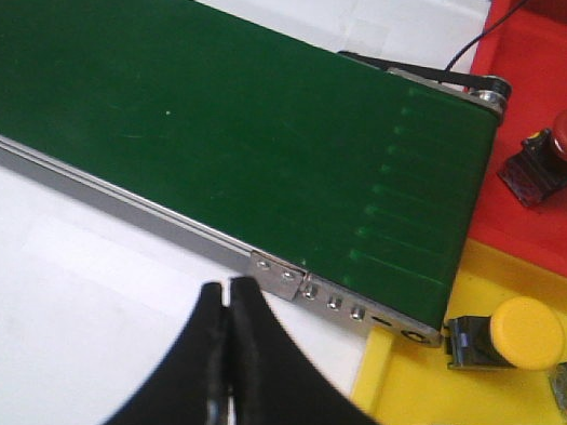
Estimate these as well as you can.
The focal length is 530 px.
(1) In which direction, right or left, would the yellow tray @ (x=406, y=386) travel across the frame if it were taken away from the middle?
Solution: Right.
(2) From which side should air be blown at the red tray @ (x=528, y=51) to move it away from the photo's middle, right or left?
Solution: Left.
